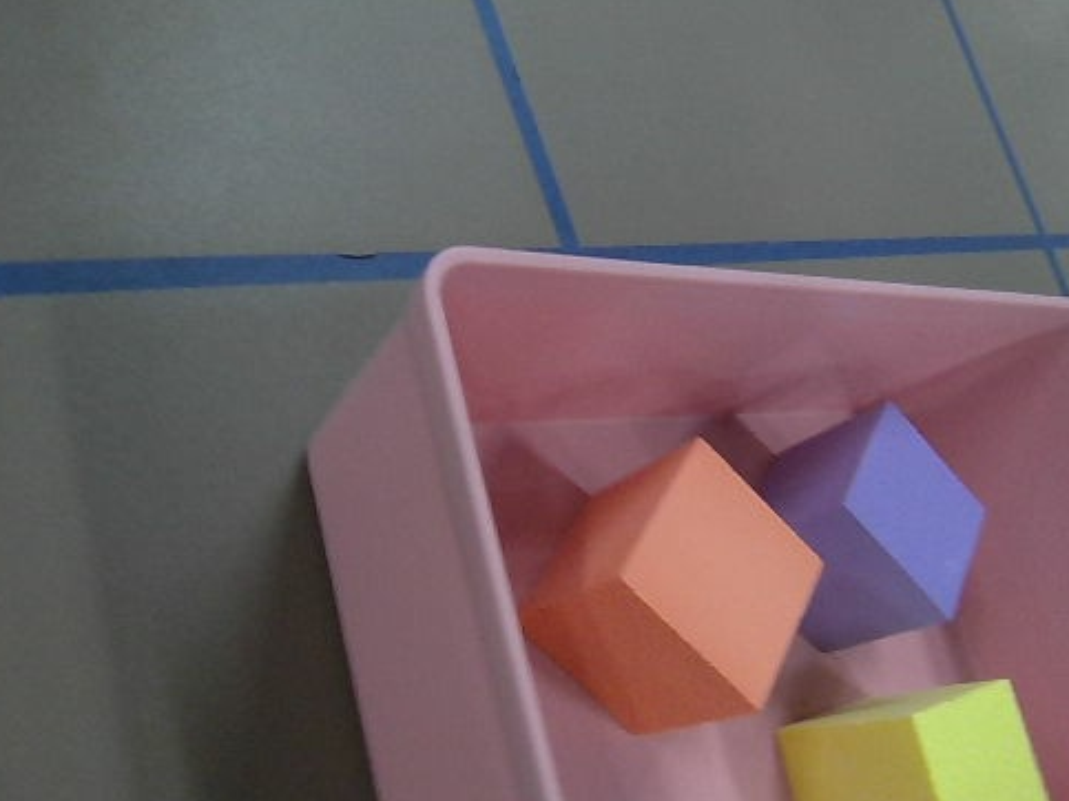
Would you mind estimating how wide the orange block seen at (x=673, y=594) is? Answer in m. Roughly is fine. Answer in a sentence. The width across the orange block seen at (x=673, y=594) works out to 0.09 m.
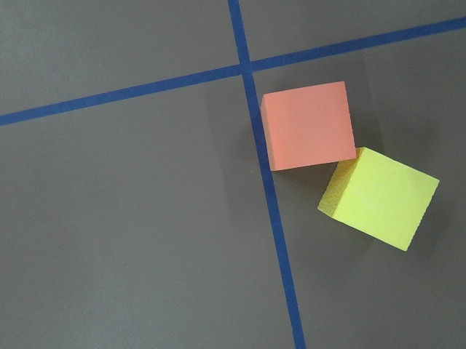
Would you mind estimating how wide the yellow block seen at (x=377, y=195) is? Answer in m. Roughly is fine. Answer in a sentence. The width across the yellow block seen at (x=377, y=195) works out to 0.08 m.
